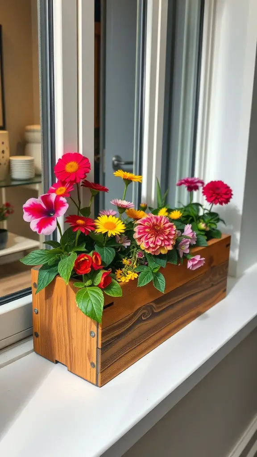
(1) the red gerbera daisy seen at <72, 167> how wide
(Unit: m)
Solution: 0.069m wide.
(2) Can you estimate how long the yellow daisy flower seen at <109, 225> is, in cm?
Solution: That's around 5.9cm.
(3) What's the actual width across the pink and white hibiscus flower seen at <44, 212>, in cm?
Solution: My estimate is 7.7cm.
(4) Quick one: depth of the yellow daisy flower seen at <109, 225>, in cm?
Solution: Depth: 113.6cm.
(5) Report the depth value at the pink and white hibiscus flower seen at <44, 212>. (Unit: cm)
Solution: Maybe 109.4cm.
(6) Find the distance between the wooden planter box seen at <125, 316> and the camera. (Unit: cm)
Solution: Close to 113.8cm.
